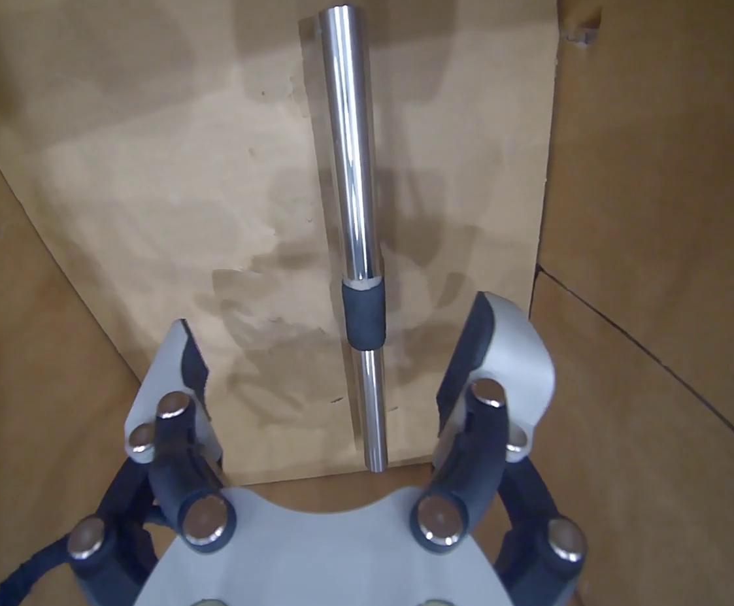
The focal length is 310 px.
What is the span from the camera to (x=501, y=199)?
0.436 ft

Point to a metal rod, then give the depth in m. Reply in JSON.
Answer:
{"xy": [350, 161], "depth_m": 0.107}

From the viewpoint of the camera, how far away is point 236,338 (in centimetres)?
15.9

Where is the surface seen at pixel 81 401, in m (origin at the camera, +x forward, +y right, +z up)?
(0.131, -0.130, -0.046)

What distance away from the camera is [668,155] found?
76 millimetres

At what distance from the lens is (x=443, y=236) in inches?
5.50

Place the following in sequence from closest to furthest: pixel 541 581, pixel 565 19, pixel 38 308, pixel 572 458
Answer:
1. pixel 541 581
2. pixel 565 19
3. pixel 38 308
4. pixel 572 458

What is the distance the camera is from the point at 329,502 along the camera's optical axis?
8.57 inches

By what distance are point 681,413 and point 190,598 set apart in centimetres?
12.2

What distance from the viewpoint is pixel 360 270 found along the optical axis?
12.8 cm

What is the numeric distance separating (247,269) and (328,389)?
0.086 m

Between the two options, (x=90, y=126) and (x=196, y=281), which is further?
(x=196, y=281)

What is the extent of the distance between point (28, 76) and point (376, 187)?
0.433 feet

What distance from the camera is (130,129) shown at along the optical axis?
10.4 centimetres

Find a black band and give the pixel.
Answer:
(363, 312)

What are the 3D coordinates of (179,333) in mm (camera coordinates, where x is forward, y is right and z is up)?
(103, -64, -12)

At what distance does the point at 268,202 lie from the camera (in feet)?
0.407

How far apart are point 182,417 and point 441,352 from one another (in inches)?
5.17

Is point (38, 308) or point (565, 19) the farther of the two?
point (38, 308)
